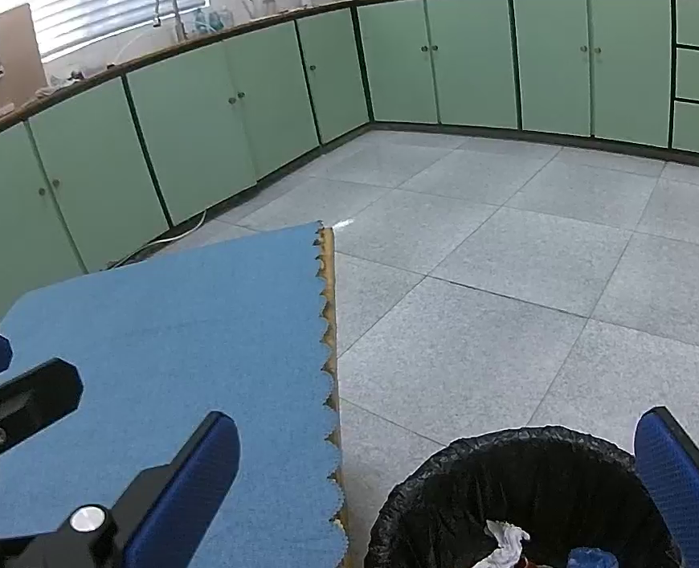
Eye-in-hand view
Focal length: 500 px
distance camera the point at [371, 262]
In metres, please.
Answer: 1.57 m
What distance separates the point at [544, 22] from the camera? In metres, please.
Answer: 1.80 m
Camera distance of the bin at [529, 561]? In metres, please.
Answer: 0.60 m
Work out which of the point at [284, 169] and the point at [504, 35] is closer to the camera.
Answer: The point at [504, 35]
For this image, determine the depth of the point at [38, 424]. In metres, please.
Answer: 0.13 m
